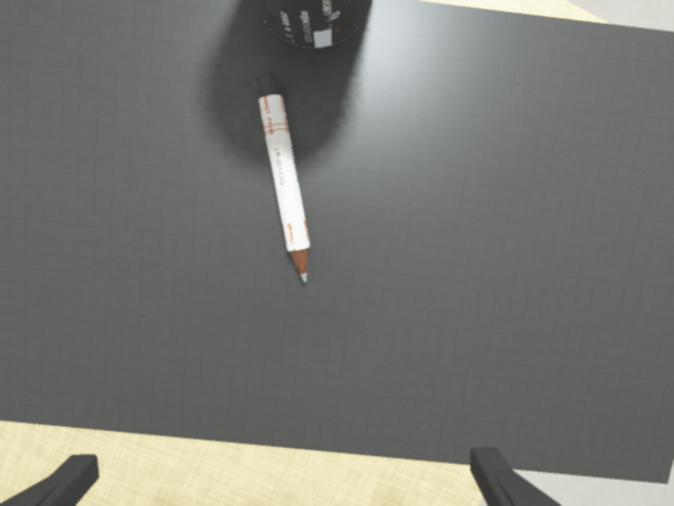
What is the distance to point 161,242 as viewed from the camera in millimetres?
222

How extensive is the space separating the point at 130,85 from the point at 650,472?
1.292 ft

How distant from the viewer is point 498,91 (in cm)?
21.2

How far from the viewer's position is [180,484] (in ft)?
0.798

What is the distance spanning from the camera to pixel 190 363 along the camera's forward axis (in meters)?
0.231

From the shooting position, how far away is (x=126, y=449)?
9.44 inches

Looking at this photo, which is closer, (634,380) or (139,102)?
(139,102)

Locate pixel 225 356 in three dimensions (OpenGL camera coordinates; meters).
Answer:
(-0.068, -0.063, -0.231)

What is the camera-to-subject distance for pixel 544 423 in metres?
0.238

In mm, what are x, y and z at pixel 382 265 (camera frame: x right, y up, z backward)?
(27, -7, -224)

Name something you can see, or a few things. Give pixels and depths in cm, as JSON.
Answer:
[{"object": "marker", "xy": [283, 169], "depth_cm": 20.4}]

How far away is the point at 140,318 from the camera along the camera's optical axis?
22.7cm

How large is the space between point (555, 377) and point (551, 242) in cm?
8.4

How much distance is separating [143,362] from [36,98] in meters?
0.161

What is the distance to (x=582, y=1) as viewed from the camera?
1.019m

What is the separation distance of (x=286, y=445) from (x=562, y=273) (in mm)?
199

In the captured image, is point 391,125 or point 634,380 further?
point 634,380
